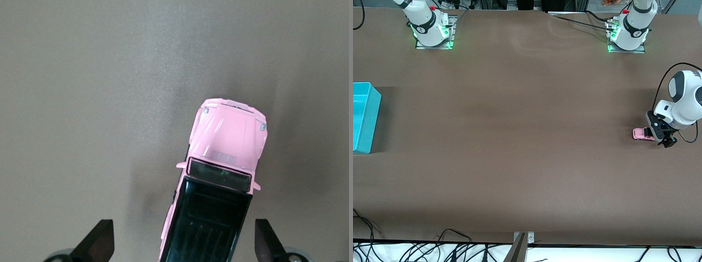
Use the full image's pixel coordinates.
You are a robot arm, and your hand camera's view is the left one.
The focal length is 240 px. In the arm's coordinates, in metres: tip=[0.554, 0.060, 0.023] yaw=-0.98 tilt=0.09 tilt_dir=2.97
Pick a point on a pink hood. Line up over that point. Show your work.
Pink hood: at (226, 141)
Spot straight below the gripper: (184, 223)
Gap right in the image ≈ 0.028 m
Gap up in the image ≈ 0.057 m
Image right, in the arm's axes = (cos(yaw), sin(yaw)) = (cos(-0.98), sin(-0.98)) = (0.557, -0.830)
Image up, in the arm's axes = (-sin(yaw), cos(yaw)) = (0.830, 0.557)
Move = gap right * image right + gap up * image up = 0.028 * (0.557, -0.830) + 0.057 * (0.830, 0.557) = (0.063, 0.009) m
New position = tip + move = (0.554, 0.060) + (0.063, 0.009) = (0.617, 0.069) m
Distance to move = sqrt(0.063^2 + 0.009^2) = 0.064 m
Already lined up (within 0.02 m)? 0.064 >= 0.02, so no
